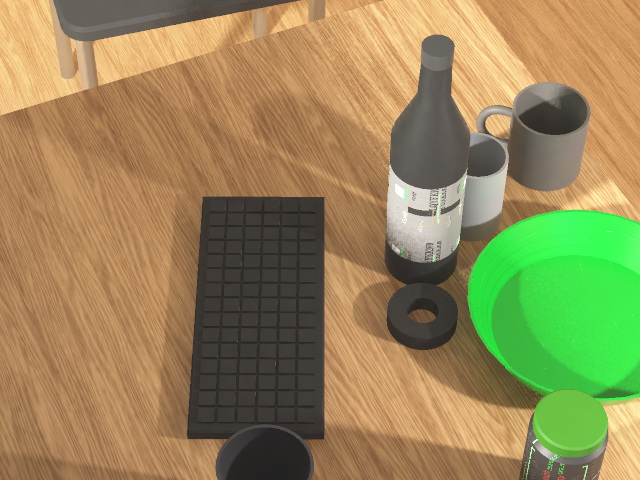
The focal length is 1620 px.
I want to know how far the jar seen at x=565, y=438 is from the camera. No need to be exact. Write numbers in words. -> five feet
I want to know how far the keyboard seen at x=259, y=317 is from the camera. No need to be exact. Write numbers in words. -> five feet
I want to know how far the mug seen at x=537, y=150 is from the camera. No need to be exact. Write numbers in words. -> six feet
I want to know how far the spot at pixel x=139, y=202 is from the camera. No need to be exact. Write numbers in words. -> six feet
